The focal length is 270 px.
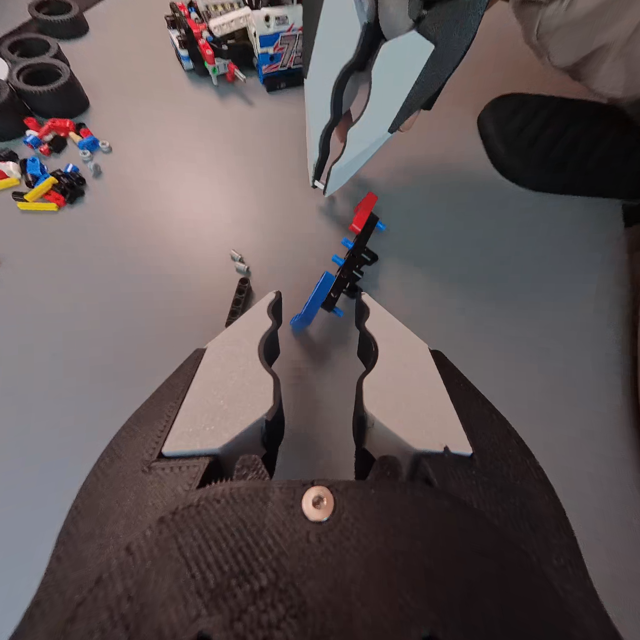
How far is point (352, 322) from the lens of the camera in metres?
0.188

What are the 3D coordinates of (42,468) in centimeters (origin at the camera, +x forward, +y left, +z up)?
(13.7, 14.2, -7.6)

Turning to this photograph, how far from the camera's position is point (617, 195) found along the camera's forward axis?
10.34 inches

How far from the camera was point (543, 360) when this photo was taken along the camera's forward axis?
193mm

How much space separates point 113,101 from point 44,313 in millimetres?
203

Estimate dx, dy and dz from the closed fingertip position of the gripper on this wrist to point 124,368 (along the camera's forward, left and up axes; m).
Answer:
(0.007, 0.116, -0.043)

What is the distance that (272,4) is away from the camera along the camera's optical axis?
0.770ft

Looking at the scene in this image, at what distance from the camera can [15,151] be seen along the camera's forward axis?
20.6 centimetres

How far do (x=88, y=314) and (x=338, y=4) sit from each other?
22.5 cm

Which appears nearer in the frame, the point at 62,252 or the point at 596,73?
the point at 62,252

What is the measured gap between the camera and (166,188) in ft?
0.690

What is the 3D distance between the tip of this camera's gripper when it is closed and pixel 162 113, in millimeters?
237

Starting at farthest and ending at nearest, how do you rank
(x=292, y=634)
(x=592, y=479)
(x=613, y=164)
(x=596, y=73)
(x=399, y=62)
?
(x=613, y=164) > (x=596, y=73) > (x=592, y=479) > (x=399, y=62) > (x=292, y=634)

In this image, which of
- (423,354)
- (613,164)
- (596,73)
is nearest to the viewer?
(423,354)

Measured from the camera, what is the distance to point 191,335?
0.562 feet

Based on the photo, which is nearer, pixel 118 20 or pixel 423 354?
pixel 423 354

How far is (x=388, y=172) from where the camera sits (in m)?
0.246

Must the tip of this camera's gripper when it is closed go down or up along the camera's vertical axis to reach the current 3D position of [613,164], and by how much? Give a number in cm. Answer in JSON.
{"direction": "up", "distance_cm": 13.2}

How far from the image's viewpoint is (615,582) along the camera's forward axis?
0.148 m

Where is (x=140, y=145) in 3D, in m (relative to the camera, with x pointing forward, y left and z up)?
(0.223, 0.149, 0.145)

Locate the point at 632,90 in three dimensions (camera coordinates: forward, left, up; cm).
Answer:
(21.2, -24.7, 18.1)

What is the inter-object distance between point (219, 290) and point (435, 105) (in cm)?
30.7

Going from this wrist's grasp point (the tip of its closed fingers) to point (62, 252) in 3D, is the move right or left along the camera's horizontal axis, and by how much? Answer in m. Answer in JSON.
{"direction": "left", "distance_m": 0.174}

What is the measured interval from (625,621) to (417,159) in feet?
1.115

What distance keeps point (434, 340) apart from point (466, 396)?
12.0 centimetres

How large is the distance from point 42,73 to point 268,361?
317 mm

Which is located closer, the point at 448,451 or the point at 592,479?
the point at 448,451
